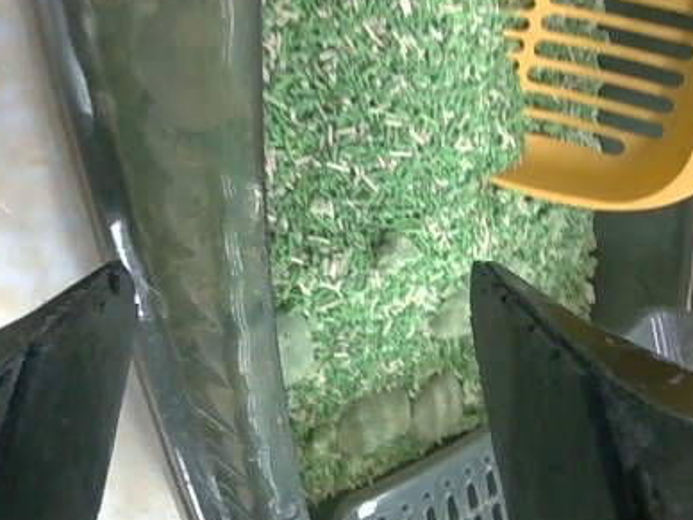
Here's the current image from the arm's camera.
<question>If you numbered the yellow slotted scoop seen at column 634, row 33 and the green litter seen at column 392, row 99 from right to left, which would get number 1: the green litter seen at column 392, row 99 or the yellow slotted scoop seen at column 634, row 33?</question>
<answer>The yellow slotted scoop.</answer>
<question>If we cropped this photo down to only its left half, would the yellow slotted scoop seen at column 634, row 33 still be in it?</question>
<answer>No.</answer>
